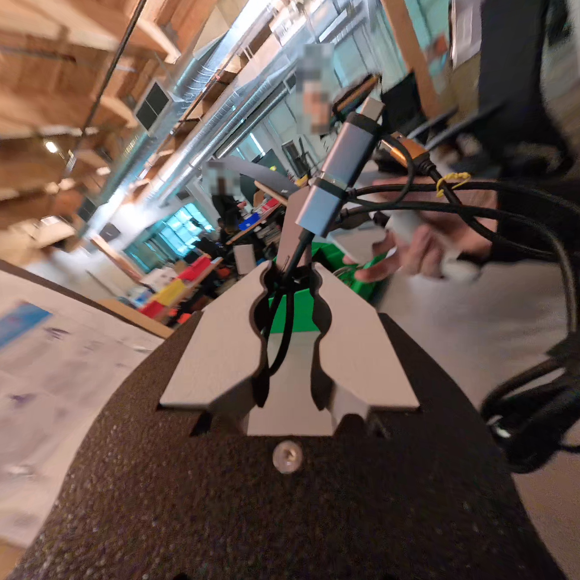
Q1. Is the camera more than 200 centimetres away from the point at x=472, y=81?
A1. Yes.

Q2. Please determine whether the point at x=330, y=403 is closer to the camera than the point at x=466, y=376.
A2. Yes.

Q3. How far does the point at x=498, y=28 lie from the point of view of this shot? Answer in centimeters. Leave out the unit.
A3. 90.5

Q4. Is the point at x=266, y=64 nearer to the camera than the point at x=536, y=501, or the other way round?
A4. point at x=536, y=501

